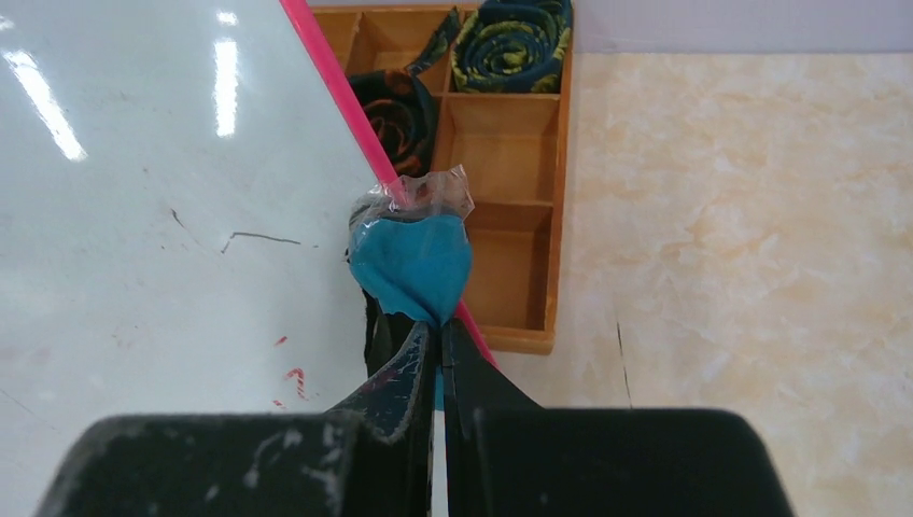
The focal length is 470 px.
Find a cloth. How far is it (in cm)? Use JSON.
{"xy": [515, 35], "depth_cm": 35.8}
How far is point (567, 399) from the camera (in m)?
0.30
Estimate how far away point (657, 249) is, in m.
0.33
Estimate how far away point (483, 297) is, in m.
0.33
